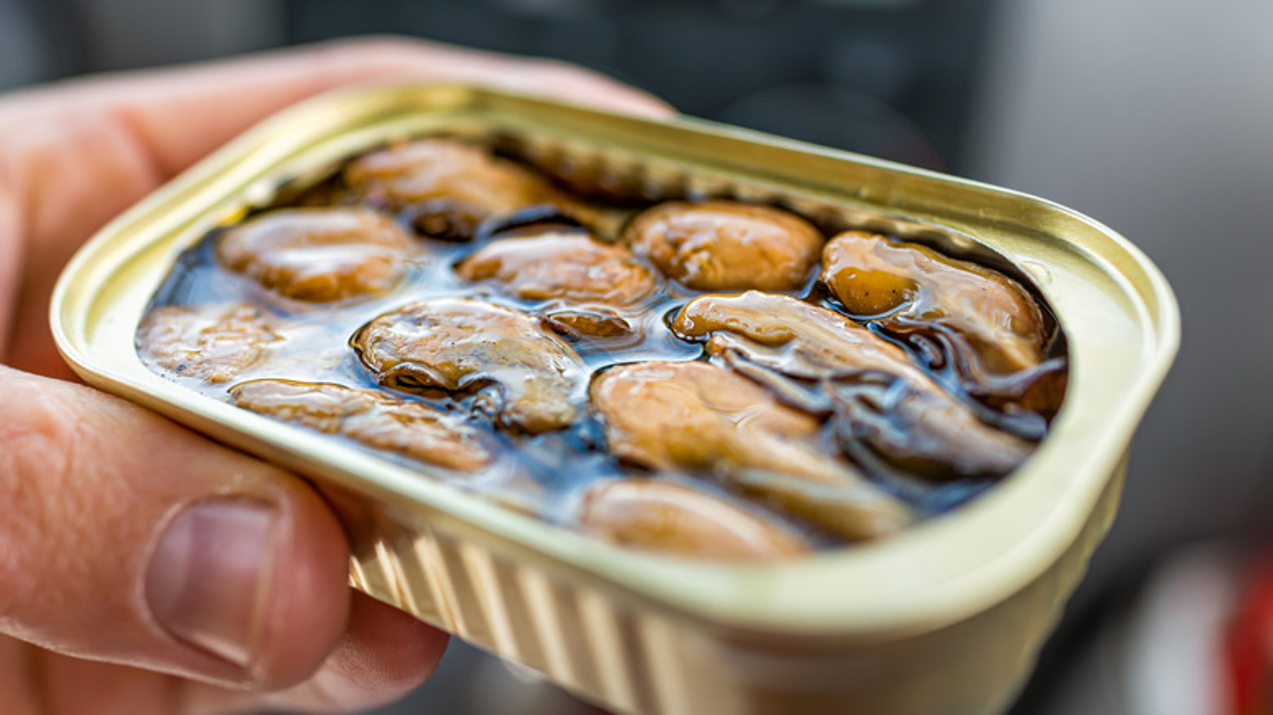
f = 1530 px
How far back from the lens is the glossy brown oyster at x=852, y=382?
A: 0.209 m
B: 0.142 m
B
